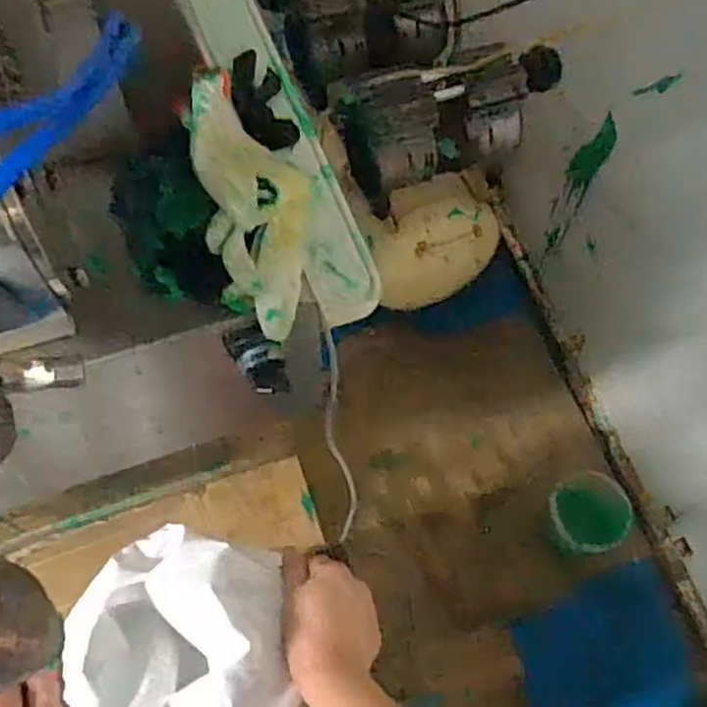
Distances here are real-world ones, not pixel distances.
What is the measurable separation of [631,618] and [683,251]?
0.645 m

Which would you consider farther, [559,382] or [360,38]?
[559,382]

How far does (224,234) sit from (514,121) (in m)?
0.823

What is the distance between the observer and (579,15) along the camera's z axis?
1015 millimetres

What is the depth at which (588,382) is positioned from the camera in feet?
4.297

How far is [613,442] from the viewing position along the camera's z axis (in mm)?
1267

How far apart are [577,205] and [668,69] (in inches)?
12.57

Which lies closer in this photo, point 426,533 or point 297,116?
point 297,116

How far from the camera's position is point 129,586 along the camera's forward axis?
46.9 centimetres

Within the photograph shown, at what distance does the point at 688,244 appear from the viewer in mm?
1024

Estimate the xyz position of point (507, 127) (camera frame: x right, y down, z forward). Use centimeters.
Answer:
(24.0, -34.6, 106.9)

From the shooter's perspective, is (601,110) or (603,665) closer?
(601,110)

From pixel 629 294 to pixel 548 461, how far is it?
0.343m

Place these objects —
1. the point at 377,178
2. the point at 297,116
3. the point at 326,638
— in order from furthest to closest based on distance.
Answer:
the point at 377,178
the point at 297,116
the point at 326,638

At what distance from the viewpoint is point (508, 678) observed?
1.059m

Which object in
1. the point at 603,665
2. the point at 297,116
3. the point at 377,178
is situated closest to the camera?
the point at 297,116

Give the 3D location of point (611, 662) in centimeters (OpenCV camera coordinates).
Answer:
(45.9, 54.9, 118.4)

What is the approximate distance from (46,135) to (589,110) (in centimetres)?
102.6

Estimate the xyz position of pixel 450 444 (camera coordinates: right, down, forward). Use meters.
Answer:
(0.190, 0.177, 1.320)

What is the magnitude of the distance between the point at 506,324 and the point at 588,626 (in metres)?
0.579

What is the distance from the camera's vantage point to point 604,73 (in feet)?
3.403

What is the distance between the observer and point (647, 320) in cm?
114.8

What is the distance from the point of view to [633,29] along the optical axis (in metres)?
0.955
